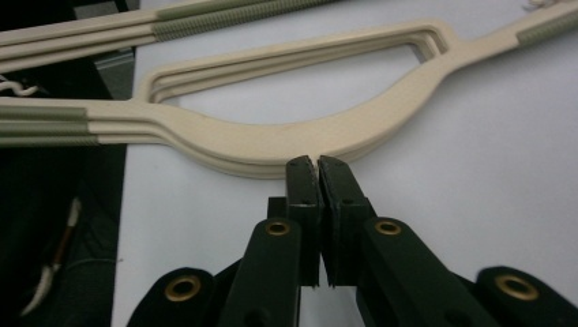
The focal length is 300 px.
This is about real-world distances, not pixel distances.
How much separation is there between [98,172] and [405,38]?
253 mm

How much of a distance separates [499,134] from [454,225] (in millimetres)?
48

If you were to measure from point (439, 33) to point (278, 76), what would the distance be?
0.083 m

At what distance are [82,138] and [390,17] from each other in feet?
0.582

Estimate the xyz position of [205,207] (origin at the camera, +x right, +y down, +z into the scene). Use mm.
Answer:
(-32, 17, 113)

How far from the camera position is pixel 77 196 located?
235 millimetres

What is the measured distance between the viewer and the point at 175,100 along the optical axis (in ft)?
0.525

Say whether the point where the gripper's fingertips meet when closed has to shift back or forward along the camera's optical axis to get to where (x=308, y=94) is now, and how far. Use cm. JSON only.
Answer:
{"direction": "forward", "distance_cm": 4.0}

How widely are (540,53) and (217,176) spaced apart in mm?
168

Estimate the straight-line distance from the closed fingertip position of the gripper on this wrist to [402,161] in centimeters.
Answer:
3.7

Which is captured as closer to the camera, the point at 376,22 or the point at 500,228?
the point at 500,228

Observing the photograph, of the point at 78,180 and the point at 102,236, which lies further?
the point at 78,180

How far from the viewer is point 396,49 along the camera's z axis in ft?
0.530

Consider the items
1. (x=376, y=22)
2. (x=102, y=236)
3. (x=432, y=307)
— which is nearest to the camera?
(x=432, y=307)

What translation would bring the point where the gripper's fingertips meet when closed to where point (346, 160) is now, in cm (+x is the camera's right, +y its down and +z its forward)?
(1.4, -0.8, 0.3)

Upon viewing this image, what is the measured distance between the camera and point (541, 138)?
114 mm

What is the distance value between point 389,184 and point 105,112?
4.78 inches

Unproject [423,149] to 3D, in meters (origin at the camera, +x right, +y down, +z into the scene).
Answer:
(0.054, -0.006, 0.118)

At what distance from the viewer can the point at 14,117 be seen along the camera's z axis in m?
0.137

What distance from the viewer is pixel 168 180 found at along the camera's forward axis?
135 mm

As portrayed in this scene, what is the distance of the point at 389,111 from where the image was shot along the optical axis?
0.371ft

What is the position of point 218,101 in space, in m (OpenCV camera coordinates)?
(-0.037, -0.033, 0.157)

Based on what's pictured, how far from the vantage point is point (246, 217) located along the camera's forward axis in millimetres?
108

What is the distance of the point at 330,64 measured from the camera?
161mm

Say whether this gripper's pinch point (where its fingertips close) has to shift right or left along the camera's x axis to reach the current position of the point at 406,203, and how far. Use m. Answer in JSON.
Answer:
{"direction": "right", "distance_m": 0.033}

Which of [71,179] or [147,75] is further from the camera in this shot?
[71,179]

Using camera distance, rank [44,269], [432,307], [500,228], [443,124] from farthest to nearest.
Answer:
[44,269]
[443,124]
[500,228]
[432,307]
